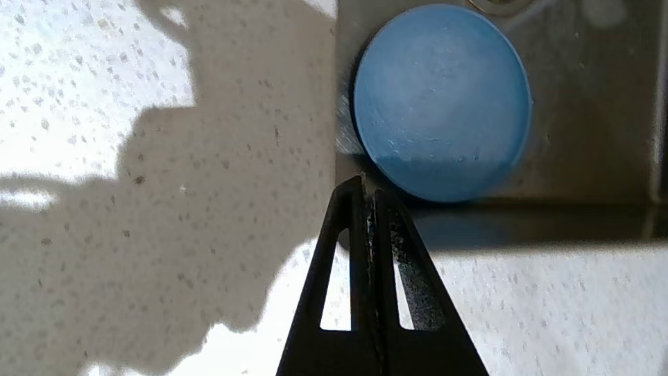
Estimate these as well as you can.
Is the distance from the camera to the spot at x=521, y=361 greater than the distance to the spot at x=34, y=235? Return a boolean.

True

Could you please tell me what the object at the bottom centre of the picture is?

It is a black gripper with triangular openings in its fingers.

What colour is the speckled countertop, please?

Off-white with darker specks

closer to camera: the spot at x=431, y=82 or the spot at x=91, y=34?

The spot at x=91, y=34

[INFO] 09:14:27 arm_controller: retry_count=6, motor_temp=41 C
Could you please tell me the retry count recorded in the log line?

The retry count recorded is 6.

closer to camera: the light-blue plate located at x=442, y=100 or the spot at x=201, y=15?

The spot at x=201, y=15

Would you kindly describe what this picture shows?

A black gripper points toward a round blue plate lying in a metal sink, beside a speckled countertop with bright sunlight and shadows.

